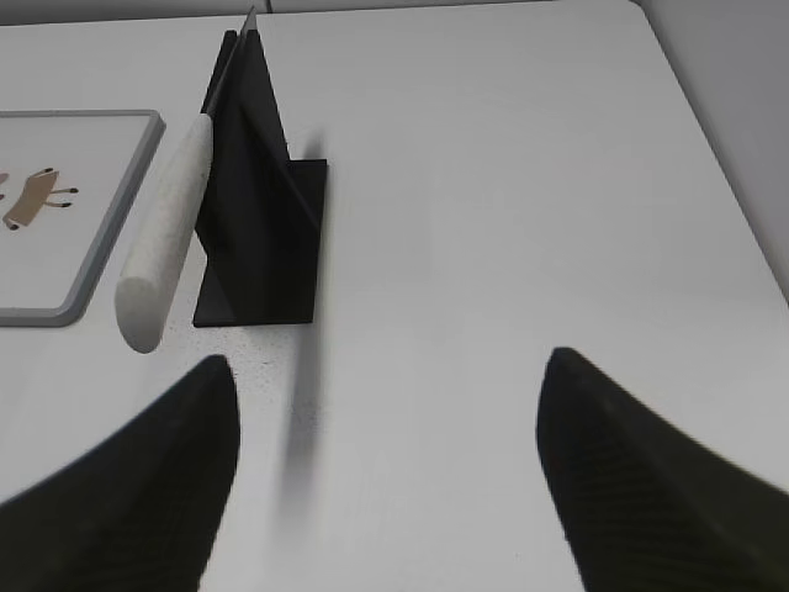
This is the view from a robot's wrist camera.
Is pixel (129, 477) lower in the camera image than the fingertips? yes
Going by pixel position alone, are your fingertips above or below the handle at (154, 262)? below
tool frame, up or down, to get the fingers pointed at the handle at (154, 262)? down
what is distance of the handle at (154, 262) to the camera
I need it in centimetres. 23.8 centimeters
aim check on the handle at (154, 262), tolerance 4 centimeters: no
